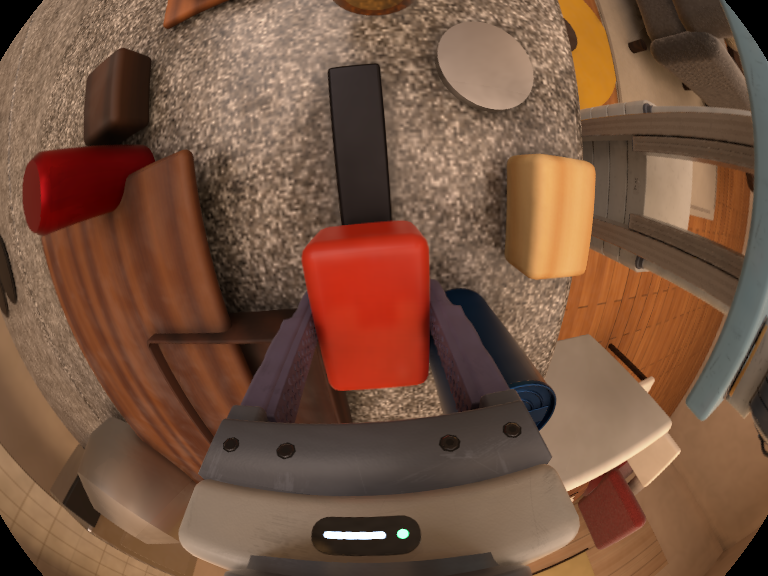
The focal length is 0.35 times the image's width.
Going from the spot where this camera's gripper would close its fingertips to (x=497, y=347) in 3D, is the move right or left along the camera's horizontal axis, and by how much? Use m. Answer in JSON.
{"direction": "right", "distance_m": 0.074}

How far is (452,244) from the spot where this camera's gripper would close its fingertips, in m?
0.084

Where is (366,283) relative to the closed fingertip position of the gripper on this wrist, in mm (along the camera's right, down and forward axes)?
(0, -7, -48)

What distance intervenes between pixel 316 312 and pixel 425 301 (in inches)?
2.07

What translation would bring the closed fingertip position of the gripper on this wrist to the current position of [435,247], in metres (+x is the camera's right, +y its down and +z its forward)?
(0.048, -0.037, 0.041)

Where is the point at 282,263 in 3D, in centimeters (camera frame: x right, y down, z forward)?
(-8.3, -2.0, 20.9)

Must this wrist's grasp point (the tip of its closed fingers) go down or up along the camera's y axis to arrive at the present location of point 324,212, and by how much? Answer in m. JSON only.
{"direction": "up", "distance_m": 0.062}

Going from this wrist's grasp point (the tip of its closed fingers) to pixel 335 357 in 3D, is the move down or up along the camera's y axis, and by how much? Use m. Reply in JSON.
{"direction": "down", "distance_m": 0.031}

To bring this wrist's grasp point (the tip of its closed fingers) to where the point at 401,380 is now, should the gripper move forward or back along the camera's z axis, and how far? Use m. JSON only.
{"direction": "back", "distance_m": 0.024}

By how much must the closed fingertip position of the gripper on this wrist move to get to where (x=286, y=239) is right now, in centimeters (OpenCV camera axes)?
(-7.0, -4.4, 3.4)

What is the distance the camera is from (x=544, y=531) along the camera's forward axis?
2.7 cm

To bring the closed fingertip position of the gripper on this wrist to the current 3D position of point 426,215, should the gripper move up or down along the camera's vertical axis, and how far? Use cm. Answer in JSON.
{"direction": "up", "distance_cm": 6.1}

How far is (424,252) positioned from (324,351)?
2.83 inches

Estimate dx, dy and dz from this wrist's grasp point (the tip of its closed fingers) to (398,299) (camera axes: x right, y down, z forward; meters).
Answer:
(0.014, 0.000, -0.044)

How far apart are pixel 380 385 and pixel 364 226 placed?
0.089m

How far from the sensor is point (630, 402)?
0.453m

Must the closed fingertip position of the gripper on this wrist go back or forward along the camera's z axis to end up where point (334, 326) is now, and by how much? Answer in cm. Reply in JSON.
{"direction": "back", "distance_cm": 4.0}

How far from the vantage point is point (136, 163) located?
0.458 feet

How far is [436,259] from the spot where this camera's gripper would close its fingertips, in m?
0.073

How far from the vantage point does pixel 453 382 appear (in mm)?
94
